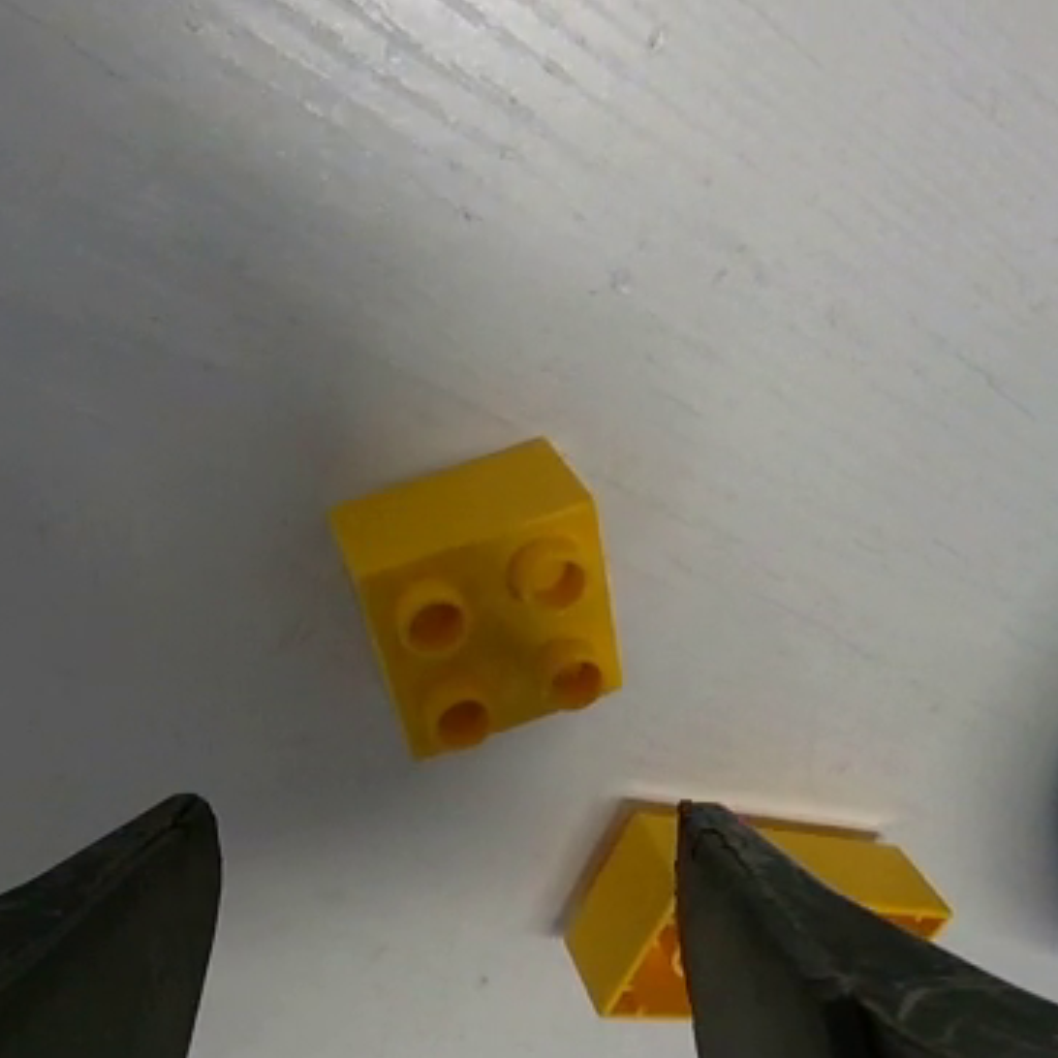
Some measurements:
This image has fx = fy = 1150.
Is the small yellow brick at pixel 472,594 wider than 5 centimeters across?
no
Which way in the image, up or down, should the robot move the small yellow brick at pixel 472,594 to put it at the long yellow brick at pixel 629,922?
down
